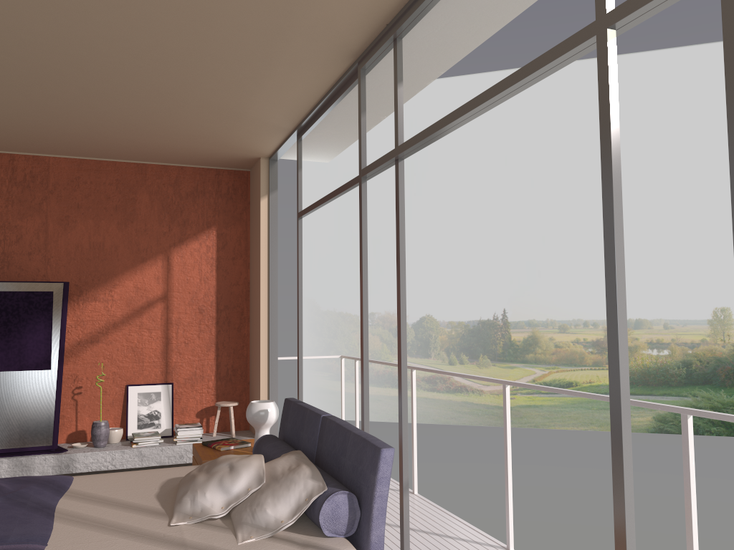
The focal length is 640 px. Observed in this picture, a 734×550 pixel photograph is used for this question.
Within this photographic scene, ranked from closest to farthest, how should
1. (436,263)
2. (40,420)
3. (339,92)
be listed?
(339,92) < (40,420) < (436,263)

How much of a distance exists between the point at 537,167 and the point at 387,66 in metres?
19.1

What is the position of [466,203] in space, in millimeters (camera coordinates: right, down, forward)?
(3594, -2608, 23013)

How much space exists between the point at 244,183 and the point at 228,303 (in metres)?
1.35

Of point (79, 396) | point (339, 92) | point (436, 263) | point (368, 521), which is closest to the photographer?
point (368, 521)

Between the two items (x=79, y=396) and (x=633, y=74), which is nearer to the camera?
(x=79, y=396)

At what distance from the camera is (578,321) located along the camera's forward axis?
2154 centimetres

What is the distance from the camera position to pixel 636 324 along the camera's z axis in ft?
68.7

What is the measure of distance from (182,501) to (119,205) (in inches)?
174

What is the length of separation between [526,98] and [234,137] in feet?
61.5

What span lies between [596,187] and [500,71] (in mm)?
5435

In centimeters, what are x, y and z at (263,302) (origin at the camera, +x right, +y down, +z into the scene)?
(-106, 28, 651)

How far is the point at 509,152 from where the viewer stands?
891 inches

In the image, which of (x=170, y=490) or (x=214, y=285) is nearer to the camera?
(x=170, y=490)

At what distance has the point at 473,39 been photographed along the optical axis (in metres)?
3.86

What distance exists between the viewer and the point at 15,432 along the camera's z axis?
5.73 meters

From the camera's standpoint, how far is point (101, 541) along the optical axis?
8.56 feet

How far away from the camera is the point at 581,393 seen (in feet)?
10.6

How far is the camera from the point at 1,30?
368 cm

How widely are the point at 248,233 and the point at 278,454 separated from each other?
3.98 meters

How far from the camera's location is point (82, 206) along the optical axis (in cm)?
649

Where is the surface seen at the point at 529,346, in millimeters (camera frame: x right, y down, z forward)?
(5619, 2493, 22001)

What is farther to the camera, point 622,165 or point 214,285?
point 622,165
